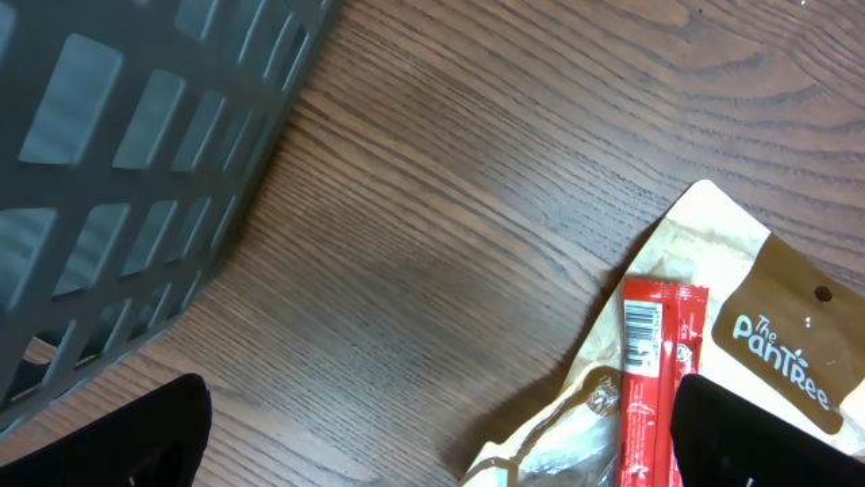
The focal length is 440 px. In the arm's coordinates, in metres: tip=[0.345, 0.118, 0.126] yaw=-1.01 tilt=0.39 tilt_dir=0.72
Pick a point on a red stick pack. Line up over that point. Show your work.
Red stick pack: pixel (654, 379)
Spot straight below the gripper: (450, 292)
Gap right in the picture ~ 0.091 m
Gap up in the picture ~ -0.031 m
Picture right, in the arm's axes = (cos(yaw), sin(yaw)) = (cos(-1.01), sin(-1.01)) = (0.532, -0.847)
Picture up, in the arm's axes = (-sin(yaw), cos(yaw)) = (0.847, 0.532)
Move = gap right * picture right + gap up * picture up = 0.091 * (0.532, -0.847) + (-0.031) * (0.847, 0.532) = (0.022, -0.094) m
Goal = tip + move = (0.345, 0.118) + (0.022, -0.094) = (0.367, 0.024) m
Length of the move = sqrt(0.022**2 + (-0.094)**2) = 0.097 m
Lined up already (within 0.02 m)? 0.097 >= 0.02, so no
